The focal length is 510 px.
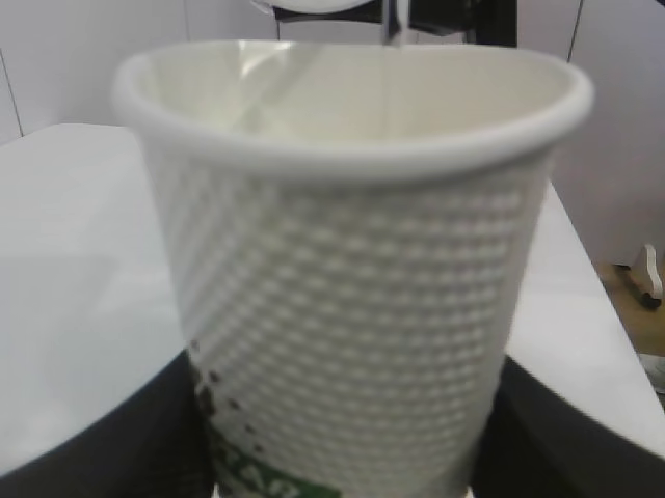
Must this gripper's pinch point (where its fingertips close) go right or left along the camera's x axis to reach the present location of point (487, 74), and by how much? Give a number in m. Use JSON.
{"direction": "right", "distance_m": 0.028}

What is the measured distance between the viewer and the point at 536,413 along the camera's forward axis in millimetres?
82

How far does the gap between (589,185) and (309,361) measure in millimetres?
1678

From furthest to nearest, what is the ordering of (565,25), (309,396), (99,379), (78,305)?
1. (565,25)
2. (78,305)
3. (99,379)
4. (309,396)

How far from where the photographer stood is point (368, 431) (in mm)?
72

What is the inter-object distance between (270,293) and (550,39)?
152.4 centimetres

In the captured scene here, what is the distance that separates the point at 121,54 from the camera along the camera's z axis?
29.78 inches

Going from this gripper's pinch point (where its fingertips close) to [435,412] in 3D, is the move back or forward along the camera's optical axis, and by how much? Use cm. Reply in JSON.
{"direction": "back", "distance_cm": 4.6}

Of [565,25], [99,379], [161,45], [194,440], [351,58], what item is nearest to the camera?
[194,440]

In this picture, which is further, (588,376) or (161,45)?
(161,45)

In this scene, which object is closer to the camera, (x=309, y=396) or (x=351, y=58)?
(x=309, y=396)

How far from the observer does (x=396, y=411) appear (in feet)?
0.23

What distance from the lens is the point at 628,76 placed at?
1.39 m

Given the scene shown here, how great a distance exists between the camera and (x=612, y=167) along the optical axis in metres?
1.51

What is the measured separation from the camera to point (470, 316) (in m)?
0.07

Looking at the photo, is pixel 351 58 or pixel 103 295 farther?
pixel 103 295

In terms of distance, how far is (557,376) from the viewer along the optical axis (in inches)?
10.96

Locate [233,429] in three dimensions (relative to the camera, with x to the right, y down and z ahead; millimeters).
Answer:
(-16, 31, 81)

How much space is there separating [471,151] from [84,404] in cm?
25.5

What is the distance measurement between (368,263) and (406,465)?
0.126ft

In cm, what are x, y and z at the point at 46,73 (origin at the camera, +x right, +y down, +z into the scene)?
(-34.5, -19.2, 62.1)

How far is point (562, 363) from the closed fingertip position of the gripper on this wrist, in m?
0.21

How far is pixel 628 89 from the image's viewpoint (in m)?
1.40

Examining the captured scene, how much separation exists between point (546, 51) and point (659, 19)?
27.6 cm

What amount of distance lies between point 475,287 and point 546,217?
1.392 feet

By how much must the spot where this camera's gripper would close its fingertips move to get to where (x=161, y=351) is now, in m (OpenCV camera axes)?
(-0.097, 0.035, 0.165)

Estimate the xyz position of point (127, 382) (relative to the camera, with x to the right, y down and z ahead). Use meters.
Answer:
(-0.105, 0.077, 0.264)
